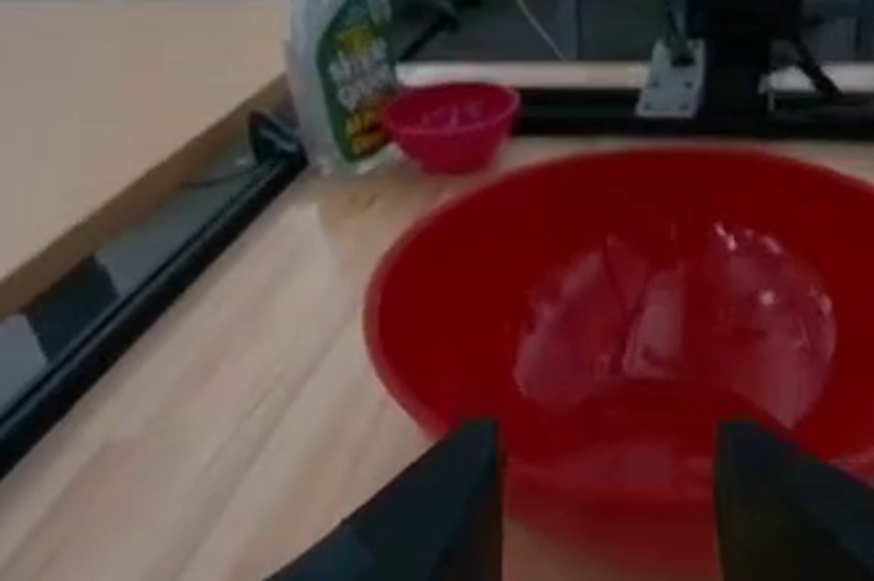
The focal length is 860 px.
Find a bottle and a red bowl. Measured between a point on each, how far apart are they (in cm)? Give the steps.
Bottle: at (341, 67), depth ~ 68.5 cm
Red bowl: at (447, 120), depth ~ 73.8 cm
Difference across the image ~ 8.4 cm
Depth difference = 73.8 - 68.5 = 5.3 cm
Total distance = sqrt(difference across the image**2 + depth difference**2) = sqrt(8.4**2 + 5.3**2) = 9.9 cm
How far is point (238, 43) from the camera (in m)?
0.932
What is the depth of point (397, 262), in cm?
38.8
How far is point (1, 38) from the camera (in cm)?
103.0
